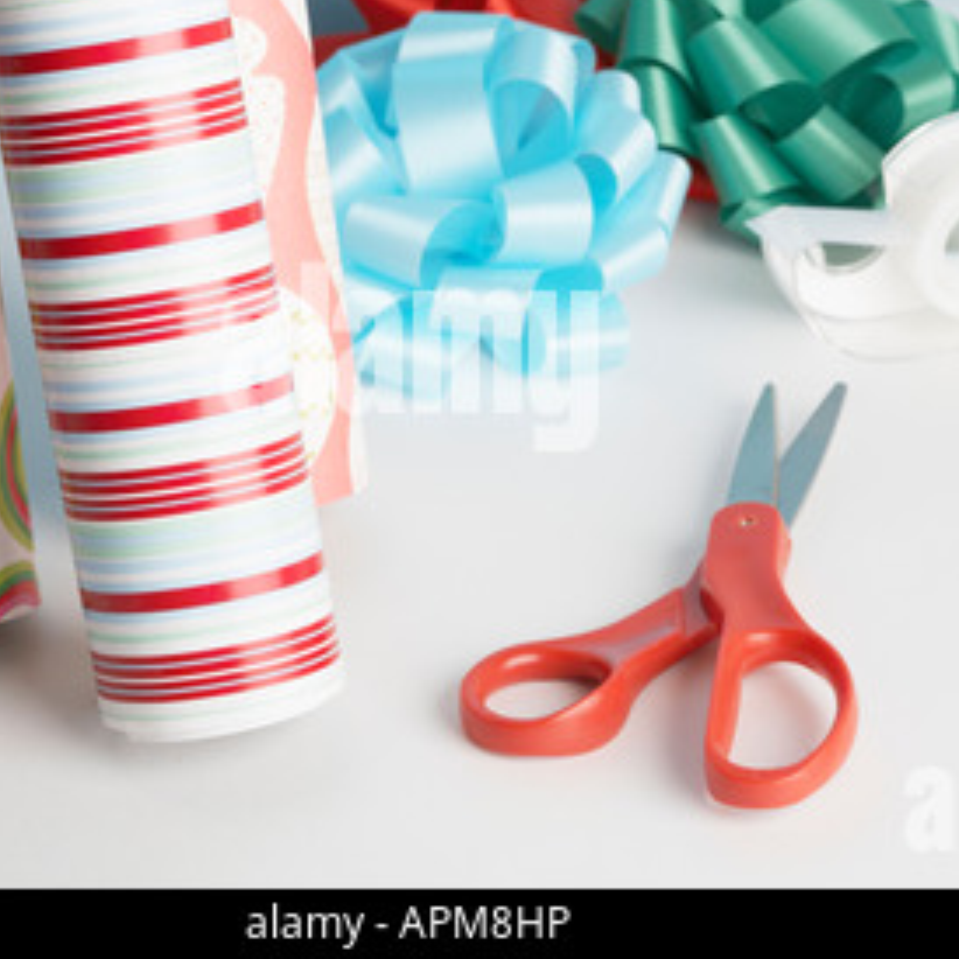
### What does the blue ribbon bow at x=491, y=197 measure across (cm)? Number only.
11.3

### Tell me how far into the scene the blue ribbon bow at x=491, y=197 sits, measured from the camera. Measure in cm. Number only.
103.9

